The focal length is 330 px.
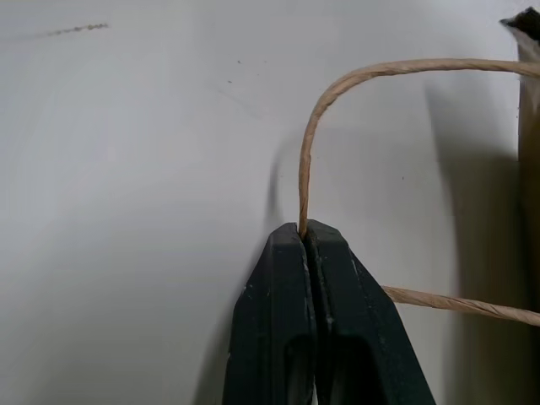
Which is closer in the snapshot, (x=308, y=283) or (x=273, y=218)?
(x=308, y=283)

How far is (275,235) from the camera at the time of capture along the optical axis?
0.083 meters

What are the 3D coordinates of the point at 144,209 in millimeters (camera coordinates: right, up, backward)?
(-33, -2, -89)

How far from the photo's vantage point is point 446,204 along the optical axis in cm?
13.7

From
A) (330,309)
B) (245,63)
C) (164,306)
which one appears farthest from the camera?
(245,63)

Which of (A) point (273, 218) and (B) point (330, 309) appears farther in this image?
(A) point (273, 218)

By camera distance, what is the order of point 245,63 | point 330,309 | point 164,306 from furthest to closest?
point 245,63
point 164,306
point 330,309

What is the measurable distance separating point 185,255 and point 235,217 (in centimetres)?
1.9

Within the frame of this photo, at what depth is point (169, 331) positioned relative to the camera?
0.082 meters

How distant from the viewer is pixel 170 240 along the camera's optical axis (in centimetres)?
8.9

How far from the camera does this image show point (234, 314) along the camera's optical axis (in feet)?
0.209

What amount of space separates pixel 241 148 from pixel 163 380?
0.068m

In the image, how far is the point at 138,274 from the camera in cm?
8.4

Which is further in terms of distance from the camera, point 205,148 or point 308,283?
point 205,148

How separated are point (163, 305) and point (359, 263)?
49 mm

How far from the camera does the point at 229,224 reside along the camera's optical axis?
9.7 cm

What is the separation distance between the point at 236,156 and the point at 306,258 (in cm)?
4.5

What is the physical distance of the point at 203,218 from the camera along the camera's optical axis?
0.310 ft

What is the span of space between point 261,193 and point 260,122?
26mm

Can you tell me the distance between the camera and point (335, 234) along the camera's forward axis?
82 mm

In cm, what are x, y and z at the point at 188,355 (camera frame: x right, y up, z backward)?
(-1.9, -3.8, -8.2)

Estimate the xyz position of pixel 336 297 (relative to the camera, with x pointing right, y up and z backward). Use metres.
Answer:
(0.013, -0.018, -0.064)
